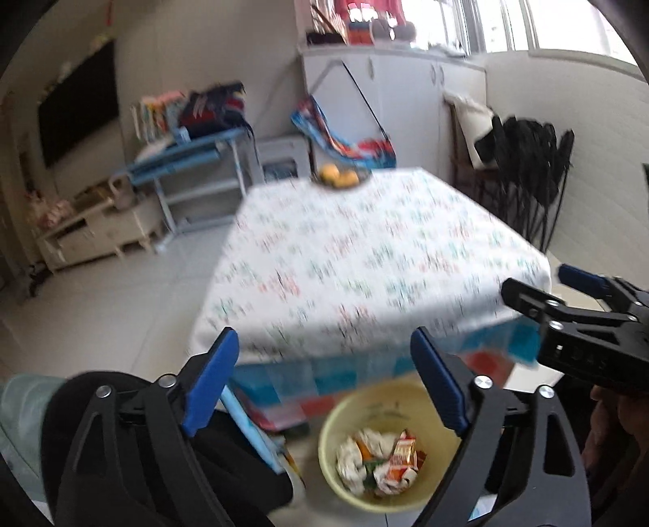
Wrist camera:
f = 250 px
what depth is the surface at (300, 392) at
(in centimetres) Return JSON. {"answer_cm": 31.3}
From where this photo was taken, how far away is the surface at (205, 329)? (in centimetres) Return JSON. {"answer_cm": 24.7}
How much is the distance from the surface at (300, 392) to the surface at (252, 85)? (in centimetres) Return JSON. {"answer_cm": 166.2}
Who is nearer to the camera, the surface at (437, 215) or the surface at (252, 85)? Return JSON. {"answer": "surface at (437, 215)"}
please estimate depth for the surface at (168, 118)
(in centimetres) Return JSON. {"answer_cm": 117.6}
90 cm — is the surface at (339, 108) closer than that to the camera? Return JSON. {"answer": false}
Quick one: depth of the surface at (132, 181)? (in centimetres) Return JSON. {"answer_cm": 105.3}
